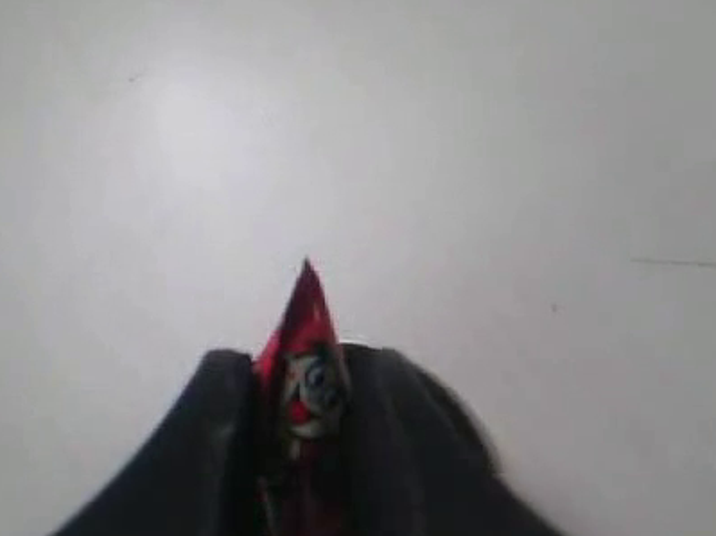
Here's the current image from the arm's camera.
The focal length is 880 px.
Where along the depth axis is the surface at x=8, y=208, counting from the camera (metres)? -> 0.297 metres
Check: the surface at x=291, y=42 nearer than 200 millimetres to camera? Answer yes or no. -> No
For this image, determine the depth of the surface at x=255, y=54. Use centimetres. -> 30.6 centimetres
